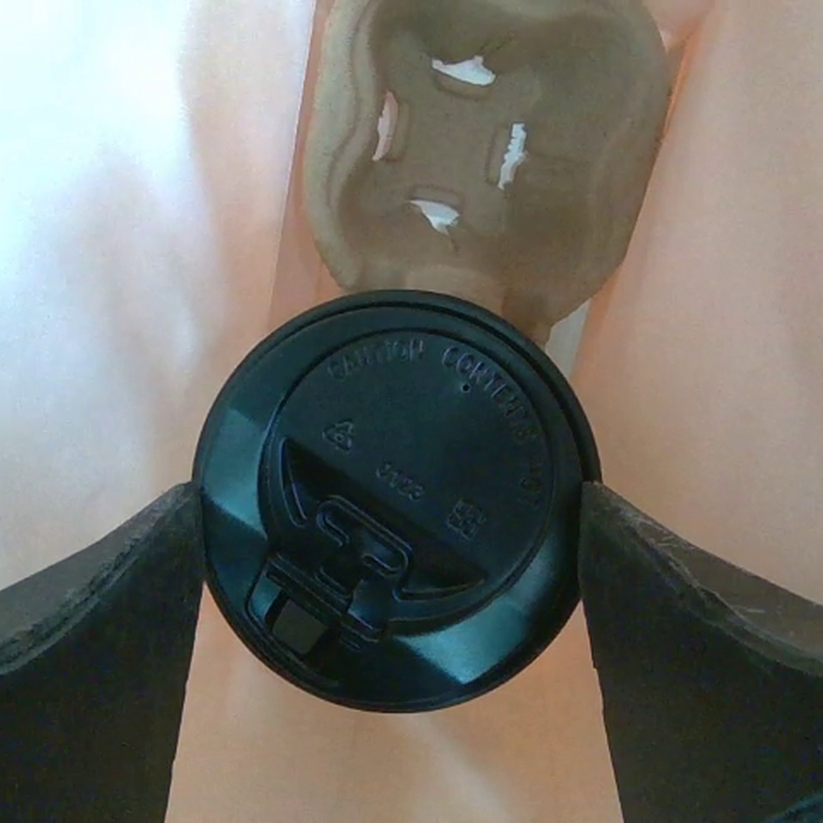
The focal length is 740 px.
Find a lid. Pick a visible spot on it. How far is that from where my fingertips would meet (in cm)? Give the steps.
Where the fingertips would meet: at (395, 502), depth ≈ 14.9 cm
Lid: at (396, 450), depth ≈ 13.7 cm
Ahead = object depth − fingertip depth = 13.7 − 14.9 = -1.2 cm
Right of the fingertips ≈ 0.0 cm
Down from the fingertips ≈ -1.1 cm
Straight-line distance = √(ahead² + right² + down²) = √((-1.2)² + 0.0² + (-1.1)²) = 1.6 cm
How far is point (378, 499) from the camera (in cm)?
13.9
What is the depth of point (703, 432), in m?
0.254
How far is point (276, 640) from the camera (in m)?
0.141
